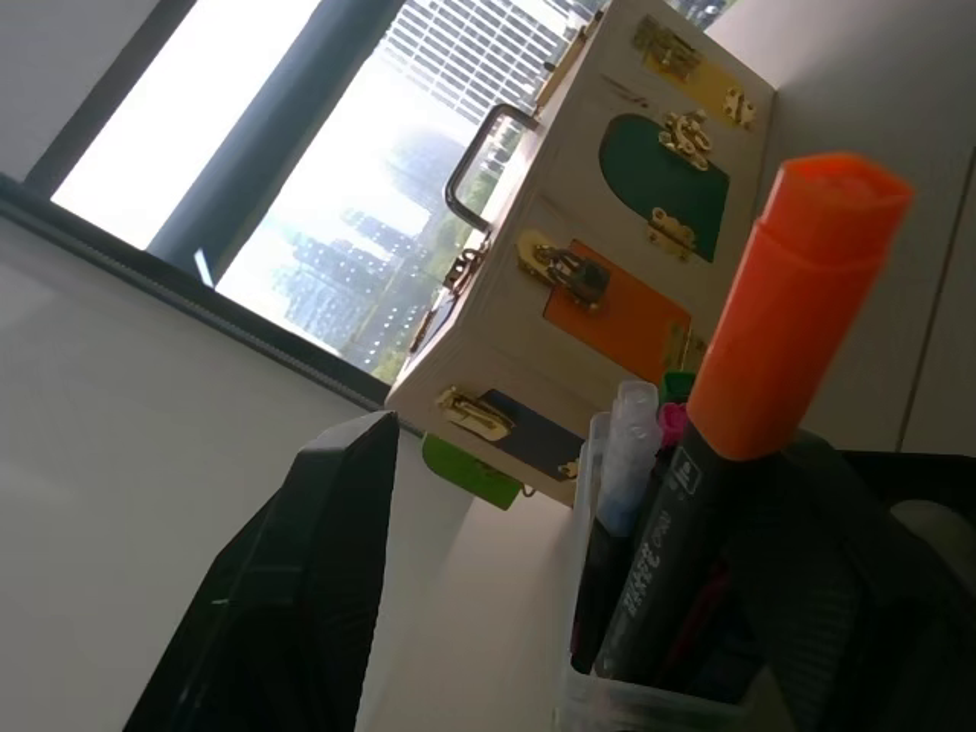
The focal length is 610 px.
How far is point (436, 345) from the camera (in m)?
0.258
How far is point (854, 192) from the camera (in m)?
0.062
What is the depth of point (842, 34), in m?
0.361
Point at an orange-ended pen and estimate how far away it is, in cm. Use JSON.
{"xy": [825, 229], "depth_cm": 6.2}
